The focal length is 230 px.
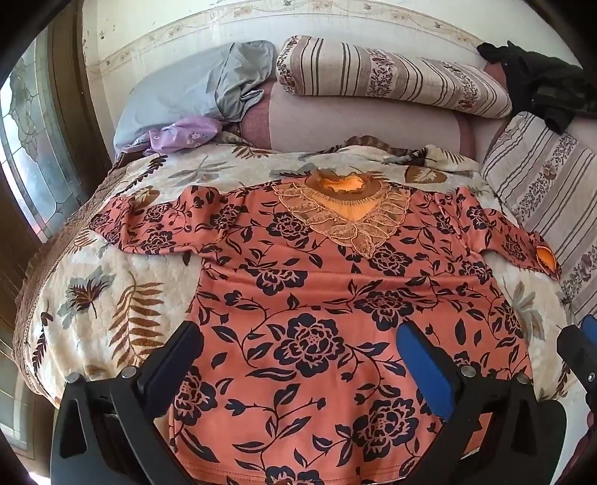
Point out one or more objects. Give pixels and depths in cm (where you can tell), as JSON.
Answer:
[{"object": "quilt", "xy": [93, 269]}, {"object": "blouse", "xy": [317, 298], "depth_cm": 28.0}]

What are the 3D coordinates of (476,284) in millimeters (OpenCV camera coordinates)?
(274, 43, 271)

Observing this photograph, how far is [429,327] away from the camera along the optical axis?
0.230 meters

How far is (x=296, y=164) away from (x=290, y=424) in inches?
20.88

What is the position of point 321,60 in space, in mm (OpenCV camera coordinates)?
(58, -470, 399)

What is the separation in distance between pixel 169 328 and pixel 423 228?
1.448 feet

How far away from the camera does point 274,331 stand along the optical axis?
24.3cm

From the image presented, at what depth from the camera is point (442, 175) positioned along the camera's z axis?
531 millimetres

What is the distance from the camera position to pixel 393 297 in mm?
274

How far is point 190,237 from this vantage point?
0.355 m

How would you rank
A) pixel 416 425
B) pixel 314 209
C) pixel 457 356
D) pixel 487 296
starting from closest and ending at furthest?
1. pixel 416 425
2. pixel 457 356
3. pixel 487 296
4. pixel 314 209

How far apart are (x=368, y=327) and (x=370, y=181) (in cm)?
33.3

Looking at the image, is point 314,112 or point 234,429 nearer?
point 234,429

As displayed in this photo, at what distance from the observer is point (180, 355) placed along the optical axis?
3.27 inches

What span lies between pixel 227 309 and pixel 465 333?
30.2 cm

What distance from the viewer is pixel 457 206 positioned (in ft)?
1.278

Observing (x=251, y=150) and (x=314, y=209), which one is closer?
(x=314, y=209)

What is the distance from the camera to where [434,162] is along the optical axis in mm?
534
